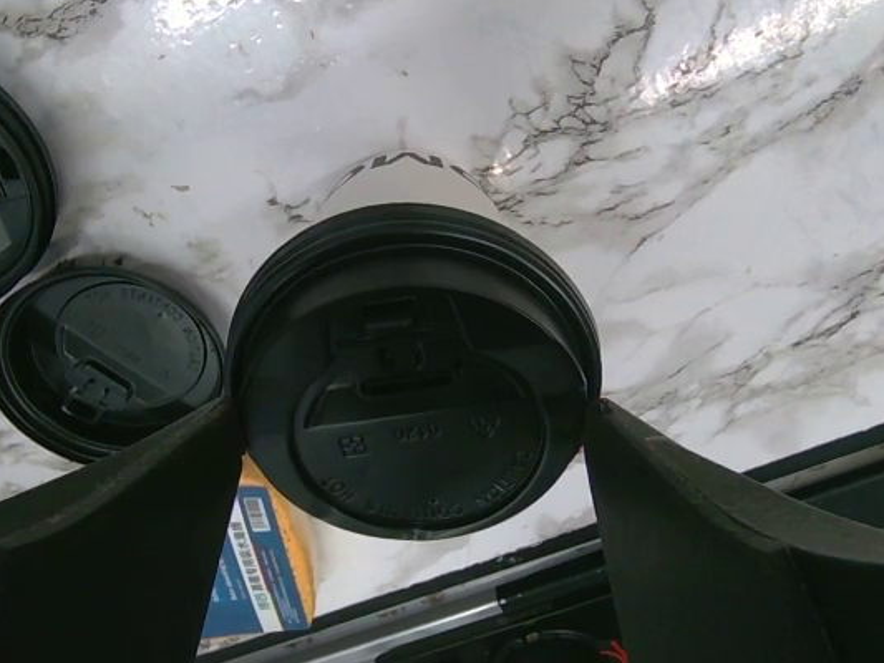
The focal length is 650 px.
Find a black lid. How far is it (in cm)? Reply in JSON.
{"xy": [98, 355], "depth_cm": 26.5}
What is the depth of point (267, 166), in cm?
23.6
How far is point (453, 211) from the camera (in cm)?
14.5
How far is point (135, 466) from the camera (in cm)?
9.8
